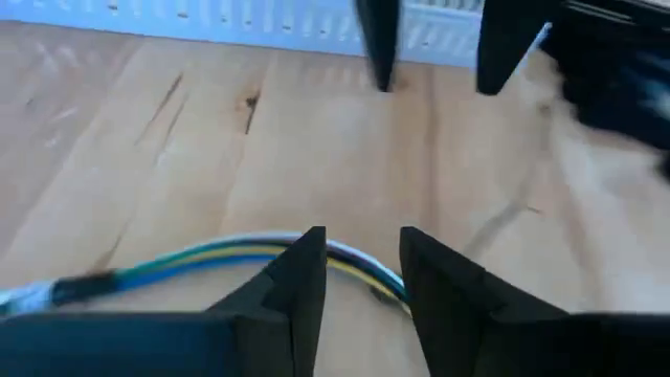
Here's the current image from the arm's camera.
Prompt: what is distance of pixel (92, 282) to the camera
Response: 15.4 centimeters

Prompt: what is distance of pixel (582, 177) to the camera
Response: 26.5 centimeters

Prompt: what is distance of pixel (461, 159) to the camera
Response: 24.6 centimeters

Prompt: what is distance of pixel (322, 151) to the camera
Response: 22.3 centimeters

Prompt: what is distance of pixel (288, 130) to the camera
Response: 22.4 centimeters

